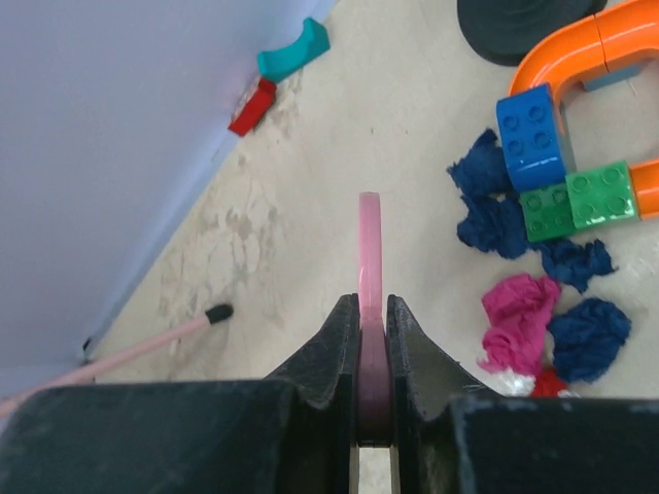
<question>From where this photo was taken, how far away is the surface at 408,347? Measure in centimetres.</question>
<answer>9.9cm</answer>
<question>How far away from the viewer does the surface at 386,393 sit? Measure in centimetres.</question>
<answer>10.3cm</answer>
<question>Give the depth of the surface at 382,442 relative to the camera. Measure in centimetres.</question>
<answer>10.5cm</answer>
